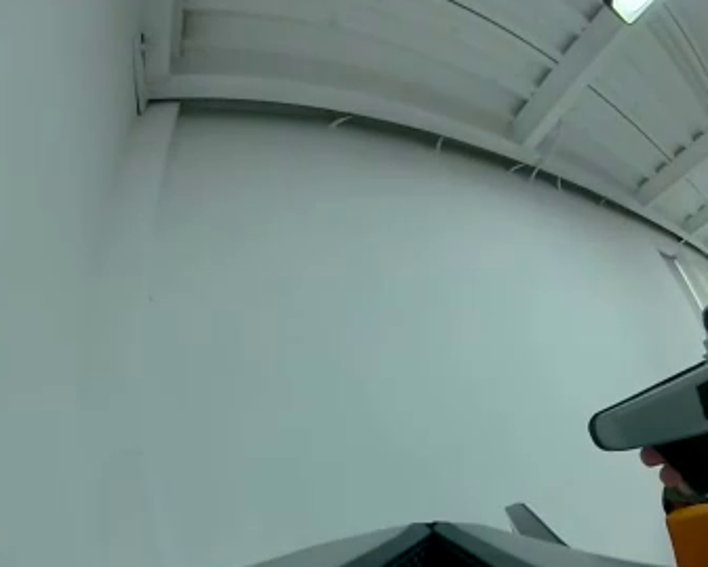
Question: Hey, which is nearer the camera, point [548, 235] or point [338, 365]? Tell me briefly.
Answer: Closer: point [338, 365]

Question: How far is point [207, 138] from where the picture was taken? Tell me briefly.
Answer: Approximately 49.5 inches.

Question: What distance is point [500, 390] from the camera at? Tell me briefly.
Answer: 34.6 inches.

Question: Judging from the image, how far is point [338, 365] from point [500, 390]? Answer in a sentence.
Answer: It's about 20.4 inches.

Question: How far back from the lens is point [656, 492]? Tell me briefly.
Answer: Around 30.5 inches.

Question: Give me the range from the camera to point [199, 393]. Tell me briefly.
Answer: 26.1 inches or so.

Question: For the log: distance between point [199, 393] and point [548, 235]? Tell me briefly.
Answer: approx 68.6 inches

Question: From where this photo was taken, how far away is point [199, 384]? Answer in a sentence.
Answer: That's 26.6 inches.

